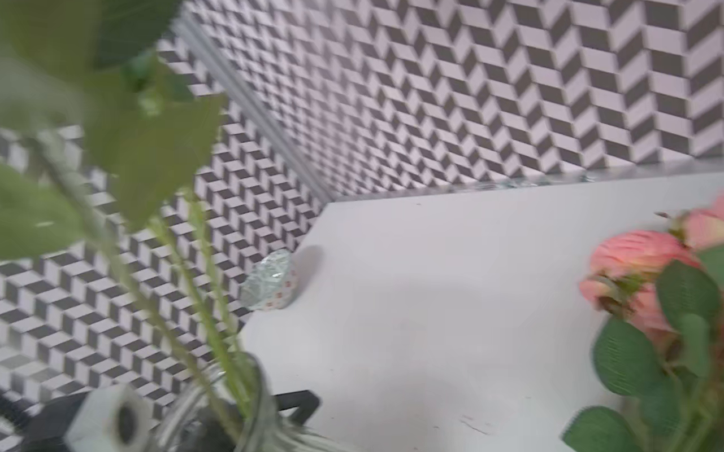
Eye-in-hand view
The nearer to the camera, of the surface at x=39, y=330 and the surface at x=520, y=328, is the surface at x=520, y=328.
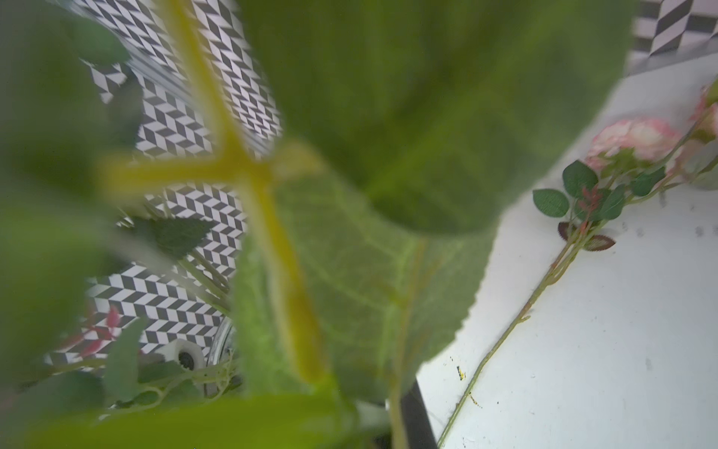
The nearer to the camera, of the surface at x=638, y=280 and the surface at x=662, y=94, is the surface at x=638, y=280.
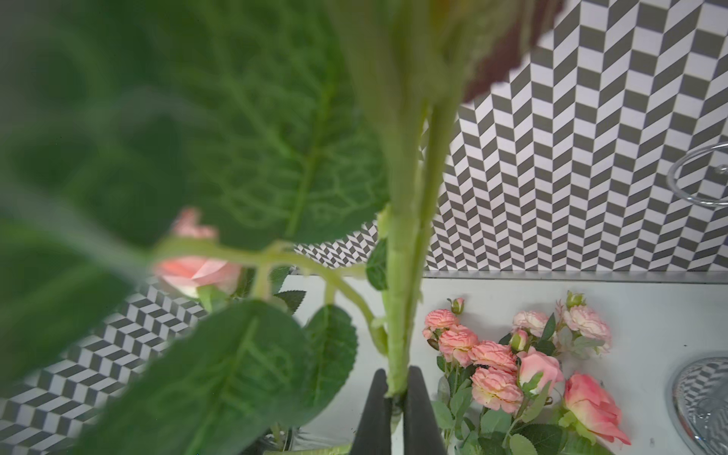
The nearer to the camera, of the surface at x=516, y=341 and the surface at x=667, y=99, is the surface at x=667, y=99.
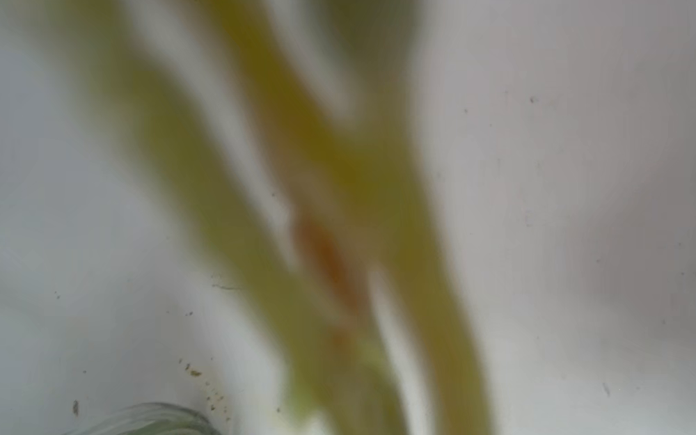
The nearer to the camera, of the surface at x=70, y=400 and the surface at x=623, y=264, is the surface at x=623, y=264.
